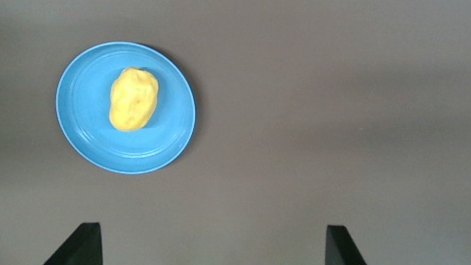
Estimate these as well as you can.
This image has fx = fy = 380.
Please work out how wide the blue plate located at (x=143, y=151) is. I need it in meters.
0.198
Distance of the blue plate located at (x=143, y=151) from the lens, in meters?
0.574
